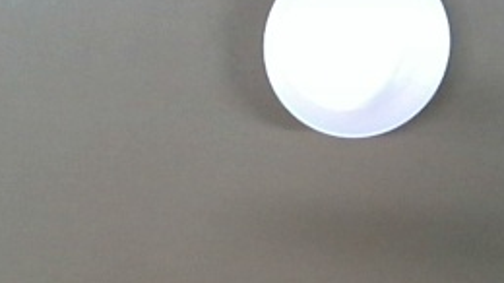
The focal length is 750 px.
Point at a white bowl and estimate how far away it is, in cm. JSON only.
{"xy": [357, 28], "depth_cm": 51.3}
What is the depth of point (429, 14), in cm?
49.3
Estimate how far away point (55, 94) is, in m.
0.543
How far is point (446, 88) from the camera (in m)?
0.535
